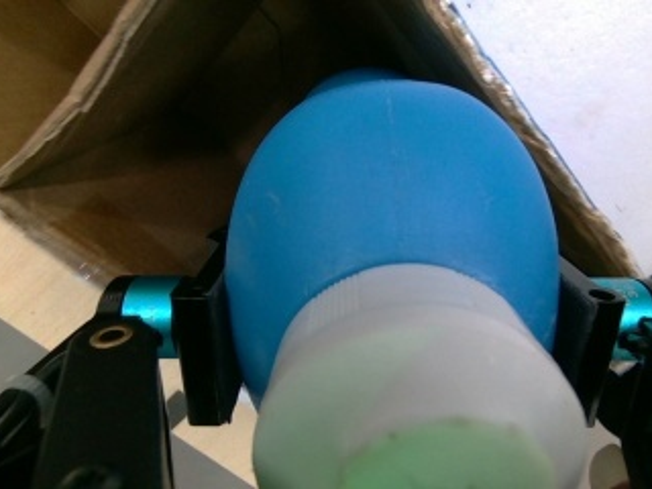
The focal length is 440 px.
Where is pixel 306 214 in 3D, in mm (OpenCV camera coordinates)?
(-3, -5, 78)

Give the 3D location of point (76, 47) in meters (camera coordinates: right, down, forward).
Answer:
(-0.111, -0.087, 0.197)

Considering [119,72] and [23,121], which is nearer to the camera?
[119,72]

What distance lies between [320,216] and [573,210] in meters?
0.052

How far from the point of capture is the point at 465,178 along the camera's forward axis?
3.04 inches

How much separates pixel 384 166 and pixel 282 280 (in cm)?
2.7

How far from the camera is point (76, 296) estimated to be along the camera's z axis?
29.9cm

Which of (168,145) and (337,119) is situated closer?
(337,119)

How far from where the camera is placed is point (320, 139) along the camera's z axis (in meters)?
0.082

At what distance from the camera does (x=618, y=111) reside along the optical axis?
0.255 metres

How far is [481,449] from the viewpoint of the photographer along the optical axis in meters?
0.049

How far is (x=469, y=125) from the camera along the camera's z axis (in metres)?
0.081

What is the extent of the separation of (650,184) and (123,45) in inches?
12.16

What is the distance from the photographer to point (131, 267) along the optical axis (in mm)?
112

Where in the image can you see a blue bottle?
(396, 223)

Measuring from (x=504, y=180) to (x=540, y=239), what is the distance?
1.4 cm

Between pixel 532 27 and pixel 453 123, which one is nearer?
pixel 453 123

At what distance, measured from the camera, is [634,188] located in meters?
0.274
